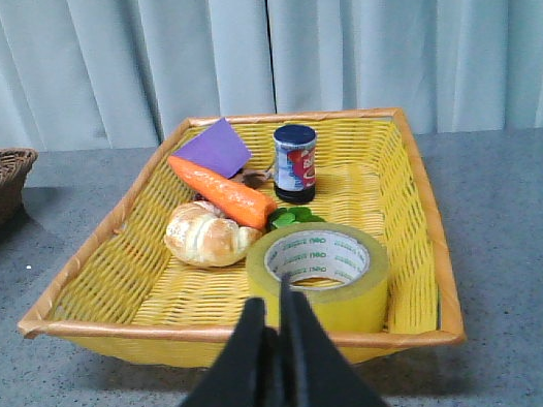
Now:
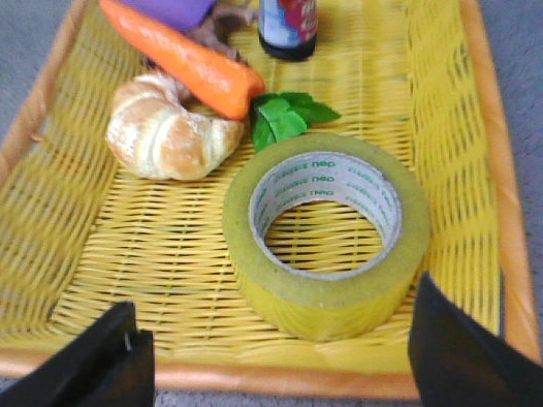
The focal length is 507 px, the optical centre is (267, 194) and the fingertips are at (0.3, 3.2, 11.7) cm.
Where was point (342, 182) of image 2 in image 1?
[331, 256]
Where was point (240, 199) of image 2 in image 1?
[258, 253]
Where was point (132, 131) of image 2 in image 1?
[185, 225]
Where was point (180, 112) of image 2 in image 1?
[218, 217]
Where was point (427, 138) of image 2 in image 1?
[394, 240]
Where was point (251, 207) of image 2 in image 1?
[266, 256]
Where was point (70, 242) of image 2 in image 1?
[131, 300]
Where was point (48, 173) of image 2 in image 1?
[121, 254]
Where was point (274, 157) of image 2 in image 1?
[283, 233]
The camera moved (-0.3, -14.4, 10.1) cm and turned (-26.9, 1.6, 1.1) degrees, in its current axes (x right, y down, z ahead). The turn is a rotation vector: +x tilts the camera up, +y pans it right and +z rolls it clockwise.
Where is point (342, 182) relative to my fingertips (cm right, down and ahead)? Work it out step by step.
Match in image 1: (331, 256)
Lens distortion: small
Without the rotation = (331, 256) rotated by (26.9, -1.6, -1.1) degrees = (318, 9)
Parallax in y = 9 - 182 = -173 px
Pixels from centre = 9 - 194 = -185 px
Depth = (focal length * move down - pixels from centre * move ahead) / parallax = (507 * (-14.4) - (-185) * 10.1) / (-173) = (-7300.8 - (-1868.5)) / (-173) = -5432.3 / (-173) = 31.4 cm
Right of the camera = (x - centre x) * depth / focal length = (342 - 267) * 31.4 / 507 = 4.6 cm
Down from the camera = (y - centre y) * depth / focal length = (182 - 194) * 31.4 / 507 = -0.7 cm
From the fingertips = (right, down, depth) - fingertips = (4.6, -0.7, 31.4) - (0.3, 3.2, 11.7) = (4.3, -3.9, 19.7) cm
Would the fingertips close on that exact spot? no
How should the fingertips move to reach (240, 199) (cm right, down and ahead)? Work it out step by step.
Match in image 1: (258, 253)
Lens distortion: small
Without the rotation = (258, 253) rotated by (26.9, -1.6, -1.1) degrees = (241, 7)
Parallax in y = 7 - 199 = -192 px
Pixels from centre = 7 - 194 = -187 px
Depth = (focal length * move down - pixels from centre * move ahead) / parallax = (507 * (-14.4) - (-187) * 10.1) / (-192) = (-7300.8 - (-1888.7)) / (-192) = -5412.1 / (-192) = 28.2 cm
Right of the camera = (x - centre x) * depth / focal length = (240 - 267) * 28.2 / 507 = -1.5 cm
Down from the camera = (y - centre y) * depth / focal length = (199 - 194) * 28.2 / 507 = 0.3 cm
From the fingertips = (right, down, depth) - fingertips = (-1.5, 0.3, 28.2) - (0.3, 3.2, 11.7) = (-1.8, -2.9, 16.5) cm
Would the fingertips close on that exact spot? no
